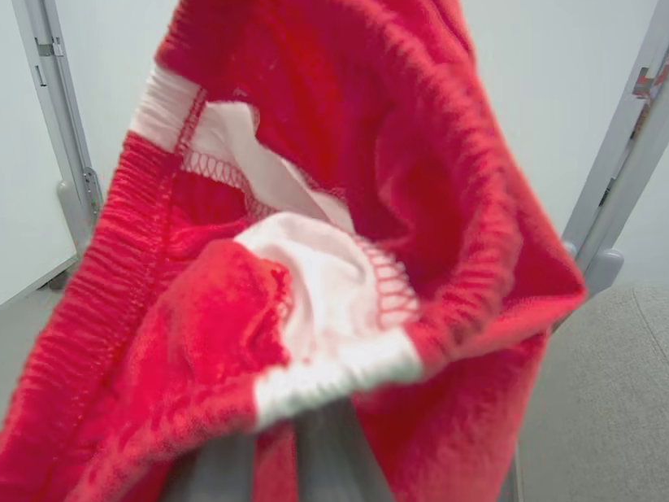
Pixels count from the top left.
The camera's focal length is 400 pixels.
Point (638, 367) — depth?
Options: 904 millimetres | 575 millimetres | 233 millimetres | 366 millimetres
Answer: 366 millimetres
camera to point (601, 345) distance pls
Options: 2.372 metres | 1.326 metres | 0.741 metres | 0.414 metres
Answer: 0.414 metres
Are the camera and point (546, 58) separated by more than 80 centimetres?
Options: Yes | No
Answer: No
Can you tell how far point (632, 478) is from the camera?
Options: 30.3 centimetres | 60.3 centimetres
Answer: 30.3 centimetres
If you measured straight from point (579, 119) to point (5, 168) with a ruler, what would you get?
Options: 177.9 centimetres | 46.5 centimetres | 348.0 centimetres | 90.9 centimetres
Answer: 90.9 centimetres
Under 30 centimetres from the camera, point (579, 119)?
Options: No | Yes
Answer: No
